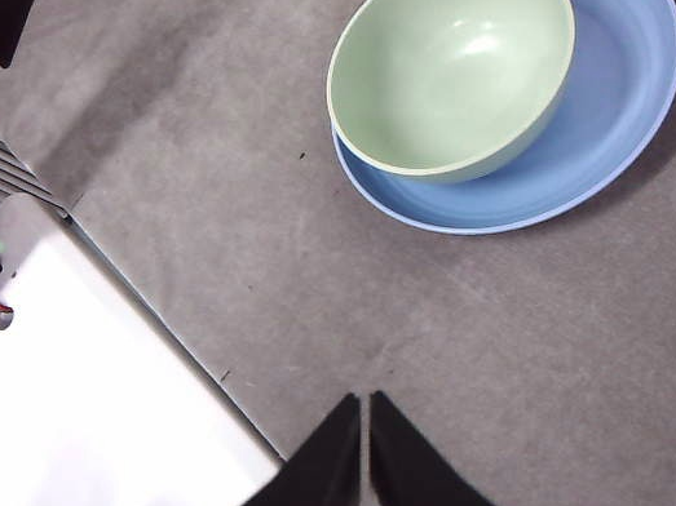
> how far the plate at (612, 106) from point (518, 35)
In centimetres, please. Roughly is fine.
7 cm
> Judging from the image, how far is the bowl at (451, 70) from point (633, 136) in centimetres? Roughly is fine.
12 cm
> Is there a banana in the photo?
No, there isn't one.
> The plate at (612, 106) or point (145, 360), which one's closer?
the plate at (612, 106)
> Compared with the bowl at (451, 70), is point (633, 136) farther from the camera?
no
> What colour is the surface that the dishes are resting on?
The surface is grey.
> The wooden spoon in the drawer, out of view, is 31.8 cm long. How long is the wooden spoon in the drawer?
31.8 cm
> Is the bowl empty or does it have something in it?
The bowl is empty.
